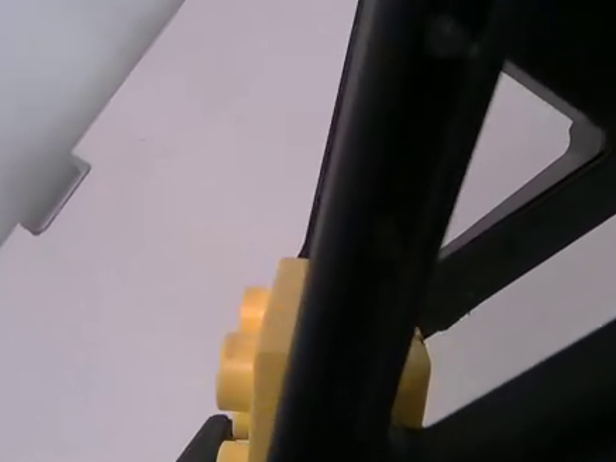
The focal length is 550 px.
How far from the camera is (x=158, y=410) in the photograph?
305mm

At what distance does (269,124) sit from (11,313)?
0.221 m

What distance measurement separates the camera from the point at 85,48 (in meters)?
0.429

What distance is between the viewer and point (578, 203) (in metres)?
0.090

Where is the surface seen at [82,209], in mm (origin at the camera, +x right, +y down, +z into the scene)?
(-163, -16, 395)

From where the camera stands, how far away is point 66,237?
38.8 cm

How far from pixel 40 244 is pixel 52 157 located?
8.5cm

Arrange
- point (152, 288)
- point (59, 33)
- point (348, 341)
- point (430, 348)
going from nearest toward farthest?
point (348, 341)
point (430, 348)
point (152, 288)
point (59, 33)

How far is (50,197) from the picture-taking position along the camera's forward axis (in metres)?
0.415

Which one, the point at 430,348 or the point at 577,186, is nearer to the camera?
the point at 577,186

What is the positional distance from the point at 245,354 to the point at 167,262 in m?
0.288

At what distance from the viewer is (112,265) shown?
36.2cm

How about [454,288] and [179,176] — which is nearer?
[454,288]

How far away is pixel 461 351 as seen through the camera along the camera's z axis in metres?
0.264

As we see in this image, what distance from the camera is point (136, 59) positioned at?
1.538 ft

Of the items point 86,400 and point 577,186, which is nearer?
point 577,186

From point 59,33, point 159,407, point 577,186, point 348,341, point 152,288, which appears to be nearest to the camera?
point 348,341

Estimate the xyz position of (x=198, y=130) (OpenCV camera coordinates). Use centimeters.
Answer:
(-7.7, -7.1, 38.7)

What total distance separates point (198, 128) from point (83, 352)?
16.8 cm

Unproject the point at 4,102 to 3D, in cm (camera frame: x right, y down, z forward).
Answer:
(-22.1, -9.4, 39.6)

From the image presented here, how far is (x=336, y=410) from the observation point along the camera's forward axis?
1.89 inches

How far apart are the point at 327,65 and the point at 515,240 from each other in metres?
0.299

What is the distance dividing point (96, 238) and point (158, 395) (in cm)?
12.7
